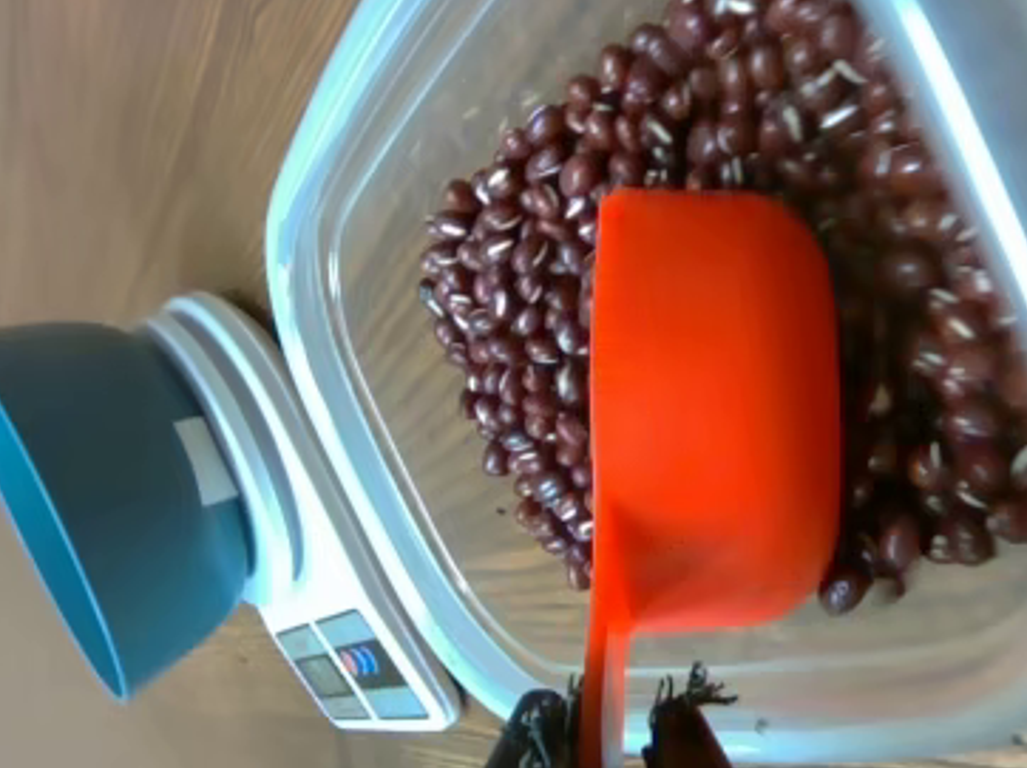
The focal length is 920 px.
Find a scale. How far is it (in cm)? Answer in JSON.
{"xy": [358, 656], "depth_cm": 40.4}
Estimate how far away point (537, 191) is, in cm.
16.3
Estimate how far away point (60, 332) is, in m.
0.359
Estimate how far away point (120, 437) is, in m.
0.335
